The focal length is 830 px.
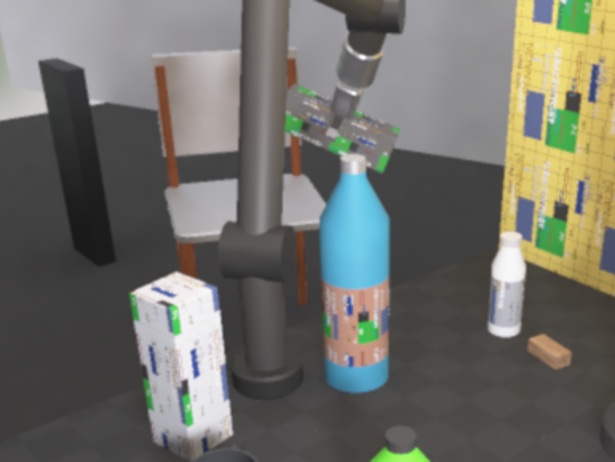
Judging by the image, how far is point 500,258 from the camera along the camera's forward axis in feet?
3.883

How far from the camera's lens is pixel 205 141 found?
2.582 metres

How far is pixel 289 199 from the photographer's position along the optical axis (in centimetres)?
248.2

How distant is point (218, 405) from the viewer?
990 millimetres

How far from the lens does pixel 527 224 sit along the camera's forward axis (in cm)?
148.0

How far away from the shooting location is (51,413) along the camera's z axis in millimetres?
2313

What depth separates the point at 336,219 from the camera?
101.8cm

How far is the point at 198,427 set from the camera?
3.192 feet

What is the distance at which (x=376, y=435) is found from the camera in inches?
39.59
